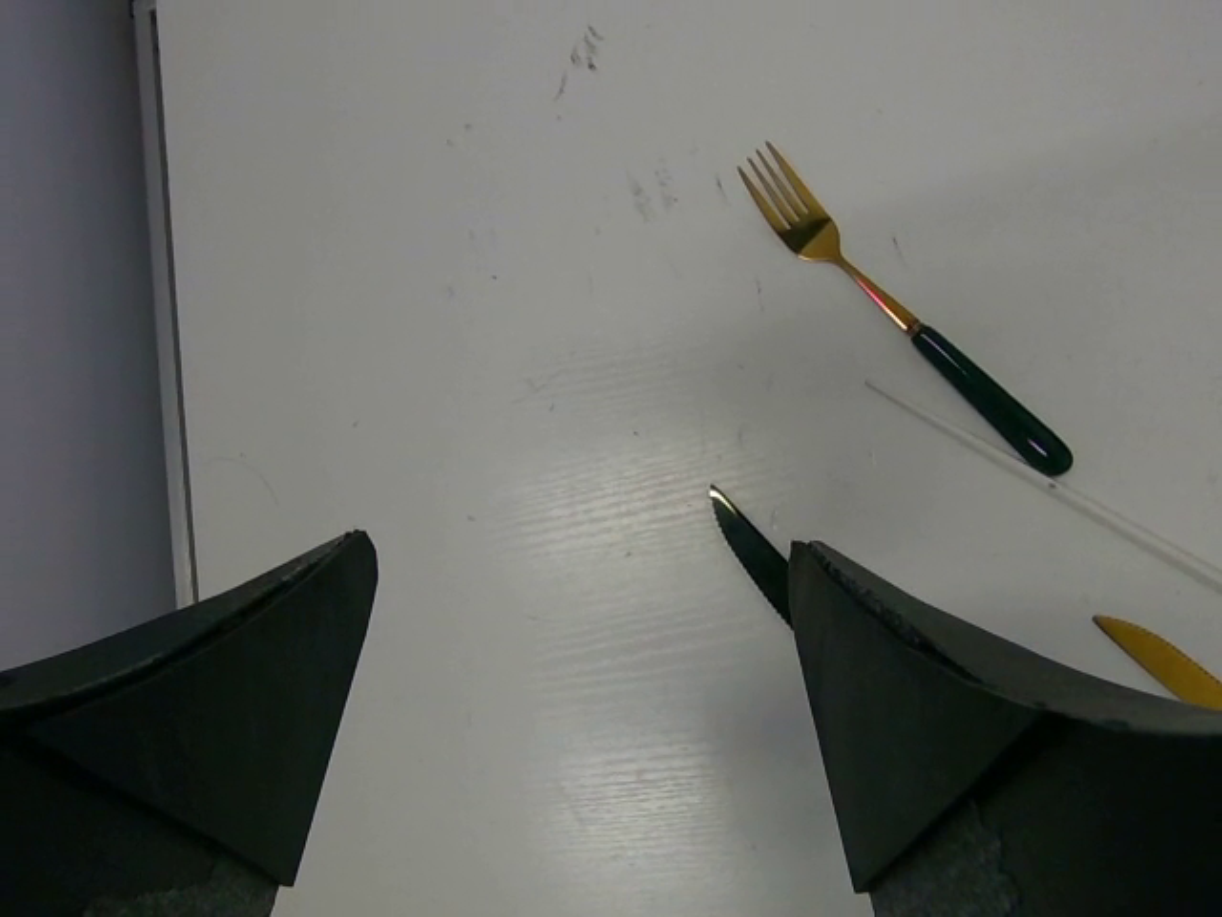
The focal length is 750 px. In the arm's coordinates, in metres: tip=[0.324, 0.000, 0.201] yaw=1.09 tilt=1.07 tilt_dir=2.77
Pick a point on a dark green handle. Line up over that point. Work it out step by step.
Dark green handle: pixel (1020, 428)
Where the gripper would land: (681, 577)
Offset right in the picture ≈ 0.143 m
Offset up in the picture ≈ 0.062 m
Picture right, in the arm's axes = (cos(yaw), sin(yaw)) = (cos(1.09), sin(1.09)) = (0.462, 0.887)
Picture up, in the arm's axes = (-sin(yaw), cos(yaw)) = (-0.887, 0.462)
Move = offset right × picture right + offset up × picture up = 0.143 × (0.462, 0.887) + 0.062 × (-0.887, 0.462) = (0.011, 0.155) m
New position = tip + move = (0.324, 0.000) + (0.011, 0.155) = (0.335, 0.155) m
Distance to move = √(0.011² + 0.155²) = 0.155 m
Lined up to begin with (within 0.02 m)? 0.155 ≥ 0.02, so no
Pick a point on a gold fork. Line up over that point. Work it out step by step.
Gold fork: pixel (787, 201)
Where the gripper would land: (681, 577)
Offset right in the picture ≈ 0.052 m
Offset up in the picture ≈ 0.174 m
Picture right, in the arm's axes = (cos(yaw), sin(yaw)) = (cos(1.09), sin(1.09)) = (0.462, 0.887)
Picture up, in the arm's axes = (-sin(yaw), cos(yaw)) = (-0.887, 0.462)
Move = offset right × picture right + offset up × picture up = 0.052 × (0.462, 0.887) + 0.174 × (-0.887, 0.462) = (-0.130, 0.127) m
New position = tip + move = (0.324, 0.000) + (-0.130, 0.127) = (0.194, 0.127) m
Distance to move = √((-0.130)² + 0.127²) = 0.182 m
Lined up to begin with (within 0.02 m)? 0.182 ≥ 0.02, so no
